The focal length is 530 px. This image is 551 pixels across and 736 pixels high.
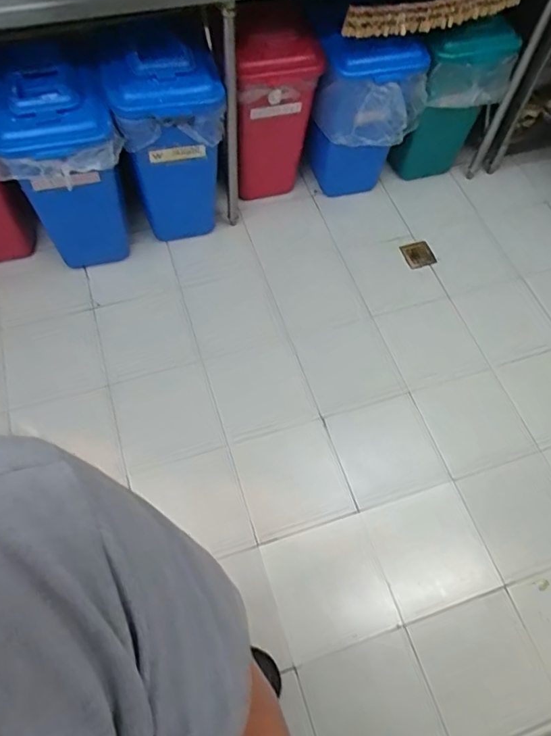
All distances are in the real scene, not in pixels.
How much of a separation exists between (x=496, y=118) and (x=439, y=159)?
0.754 ft

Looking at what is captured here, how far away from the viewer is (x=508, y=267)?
1.96m

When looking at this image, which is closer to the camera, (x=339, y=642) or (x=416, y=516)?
(x=339, y=642)

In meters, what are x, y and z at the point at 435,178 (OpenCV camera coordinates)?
(0.640, -0.759, 2.106)

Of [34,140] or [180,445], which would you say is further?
[180,445]

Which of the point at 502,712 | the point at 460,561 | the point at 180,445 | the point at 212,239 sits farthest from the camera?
the point at 212,239

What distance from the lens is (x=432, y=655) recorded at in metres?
1.35

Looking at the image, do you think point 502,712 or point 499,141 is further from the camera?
point 499,141

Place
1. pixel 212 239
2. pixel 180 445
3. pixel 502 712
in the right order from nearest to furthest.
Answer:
pixel 502 712, pixel 180 445, pixel 212 239

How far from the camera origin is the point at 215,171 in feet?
5.50

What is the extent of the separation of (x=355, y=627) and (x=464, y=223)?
1486 mm

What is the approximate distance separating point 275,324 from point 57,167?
0.81m

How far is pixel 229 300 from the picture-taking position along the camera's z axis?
1.85 m

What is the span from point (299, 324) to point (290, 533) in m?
0.69

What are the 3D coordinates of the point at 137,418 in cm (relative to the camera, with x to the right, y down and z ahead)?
(-44.3, 16.1, 169.8)

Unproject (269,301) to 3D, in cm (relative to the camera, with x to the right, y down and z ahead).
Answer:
(-2.3, -23.4, 184.4)

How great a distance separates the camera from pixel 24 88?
1.38 metres

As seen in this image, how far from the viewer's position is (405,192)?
2035mm

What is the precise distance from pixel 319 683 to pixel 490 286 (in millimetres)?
1373

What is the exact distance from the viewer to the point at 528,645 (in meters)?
1.35

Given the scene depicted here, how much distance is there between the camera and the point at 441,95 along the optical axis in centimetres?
168.7

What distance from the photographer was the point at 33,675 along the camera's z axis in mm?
175

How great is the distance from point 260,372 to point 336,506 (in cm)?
50.3
